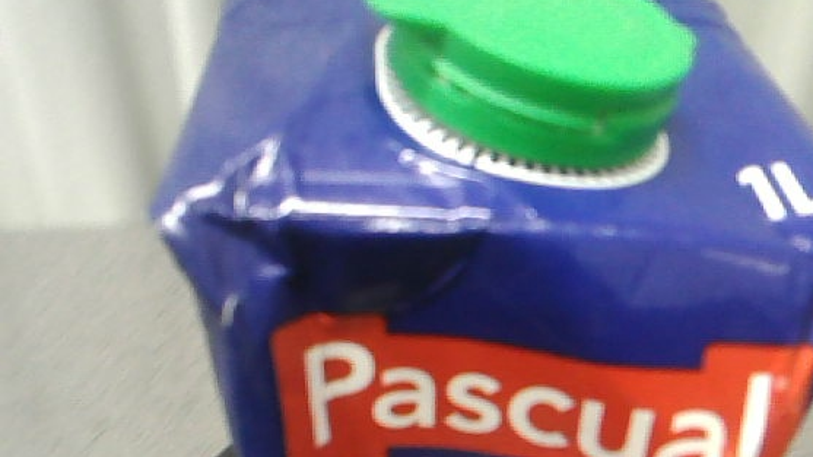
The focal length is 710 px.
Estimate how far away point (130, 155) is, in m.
0.561
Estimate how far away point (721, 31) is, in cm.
8.5
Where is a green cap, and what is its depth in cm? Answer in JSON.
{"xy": [546, 79], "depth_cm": 5.8}
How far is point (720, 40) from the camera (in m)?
0.083
